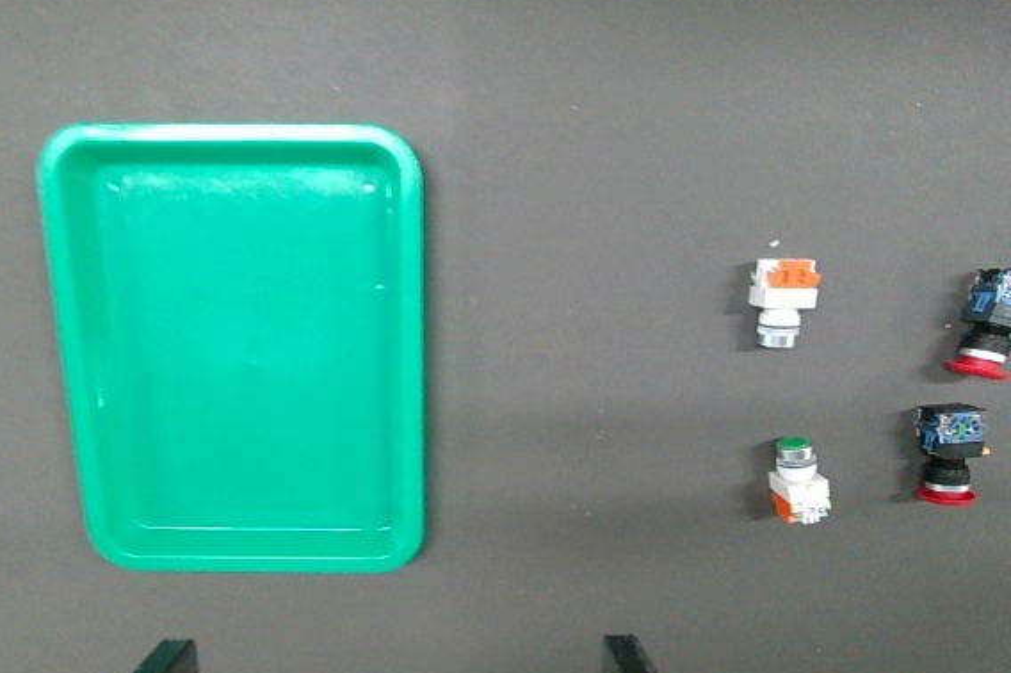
[request] Is the breadth of the green tray located at [237, 342] smaller than 6.6 inches? (yes/no)
[reply] no
[request] Could you estimate how far the white orange-red-faced switch located at [785, 298] is from the camera?
[reply] About 19.3 inches.
[request] what is distance of the white green-faced switch located at [798, 483] to the camera
[reply] About 20.6 inches from the camera.
[request] how far is the green tray located at [237, 342] from the white green-faced switch located at [798, 483] in real life
[reply] Around 17.4 inches, point to point.
